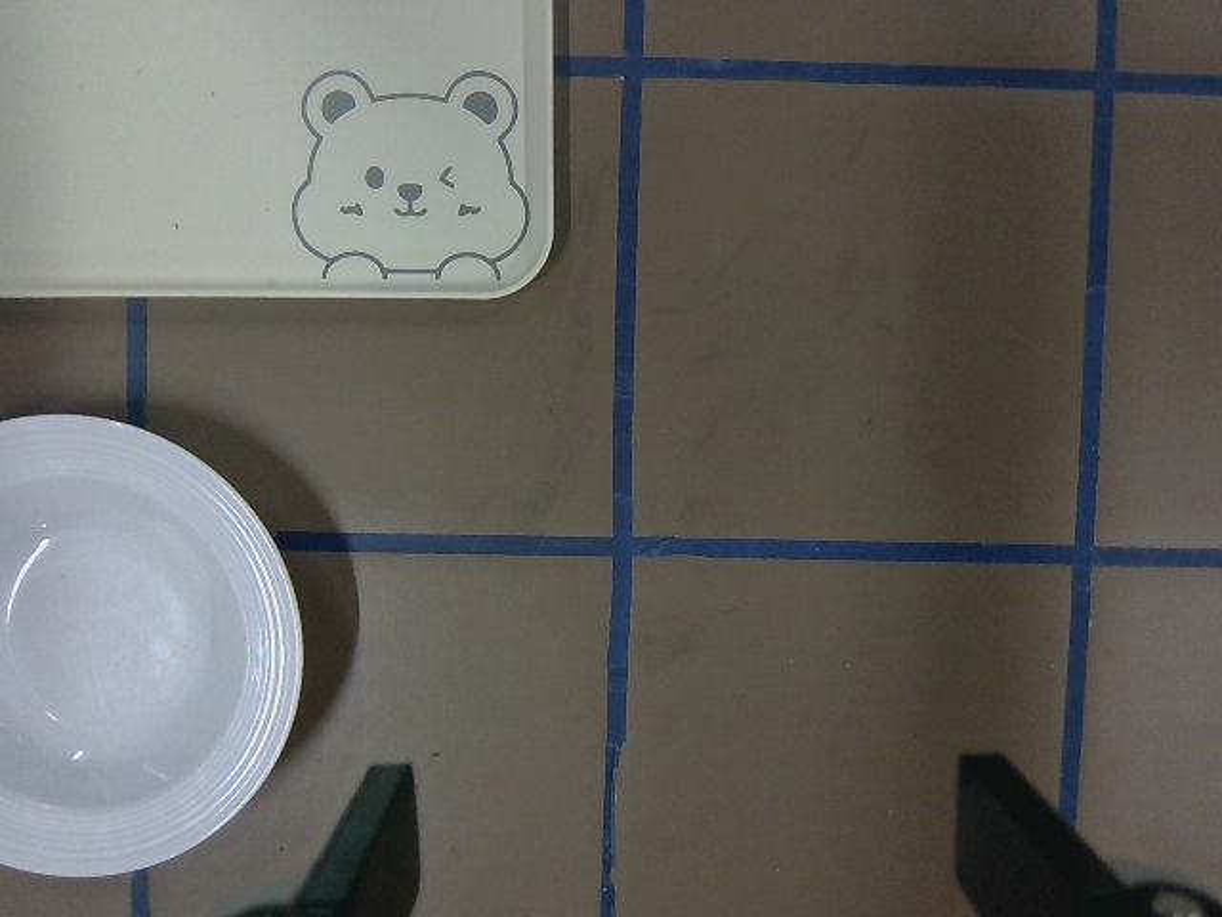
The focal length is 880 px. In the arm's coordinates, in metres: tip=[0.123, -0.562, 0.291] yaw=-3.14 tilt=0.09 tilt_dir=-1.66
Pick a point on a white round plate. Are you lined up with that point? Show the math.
White round plate: pixel (149, 625)
Going straight down, the gripper lands at: (637, 574)
Gap right in the picture ≈ -0.242 m
Gap up in the picture ≈ -0.021 m
Picture right, in the arm's axes = (cos(yaw), sin(yaw)) = (cos(-3.14), sin(-3.14)) = (-1.000, -0.002)
Picture up, in the arm's axes = (-sin(yaw), cos(yaw)) = (0.002, -1.000)
Move = gap right × picture right + gap up × picture up = -0.242 × (-1.000, -0.002) + (-0.021) × (0.002, -1.000) = (0.242, 0.021) m
Target = tip + move = (0.123, -0.562) + (0.242, 0.021) = (0.365, -0.541) m
Distance to move = √(0.242² + 0.021²) = 0.243 m
Lined up (within 0.02 m)? 0.243 ≥ 0.02, so no
